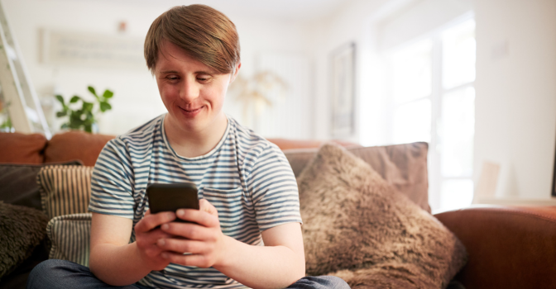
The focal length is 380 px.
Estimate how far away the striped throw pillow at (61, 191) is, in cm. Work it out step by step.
Endpoints: (37, 182), (90, 182)
Actual size: about 16.9 cm
Size in pixels = 90 - 37 = 53 px
Depth = focal length * actual size / size in pixels = 380 * 16.9 / 53 = 121.2 cm
